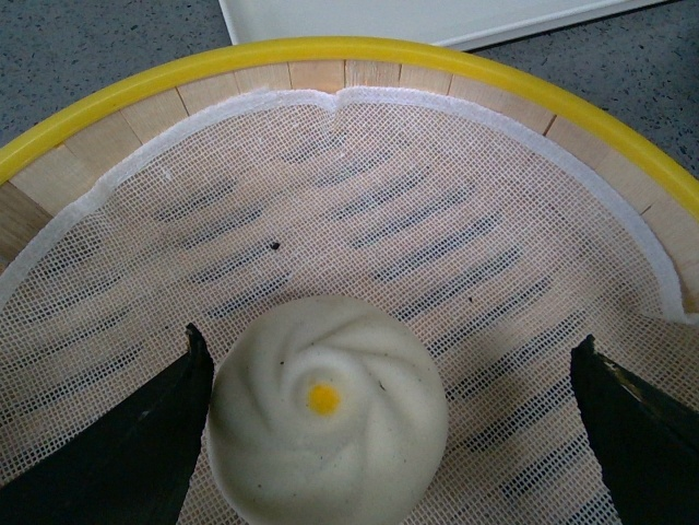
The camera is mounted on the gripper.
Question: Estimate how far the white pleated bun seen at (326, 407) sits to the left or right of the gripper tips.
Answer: 0.5 in to the left

